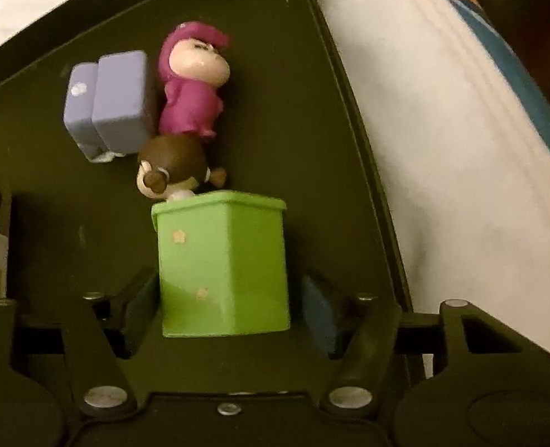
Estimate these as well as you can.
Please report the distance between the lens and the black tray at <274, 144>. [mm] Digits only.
198
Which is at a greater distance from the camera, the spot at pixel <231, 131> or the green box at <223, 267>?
spot at pixel <231, 131>
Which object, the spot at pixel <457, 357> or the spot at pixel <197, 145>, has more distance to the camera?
spot at pixel <197, 145>
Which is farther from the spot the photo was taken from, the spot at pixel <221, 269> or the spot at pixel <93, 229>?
spot at pixel <93, 229>
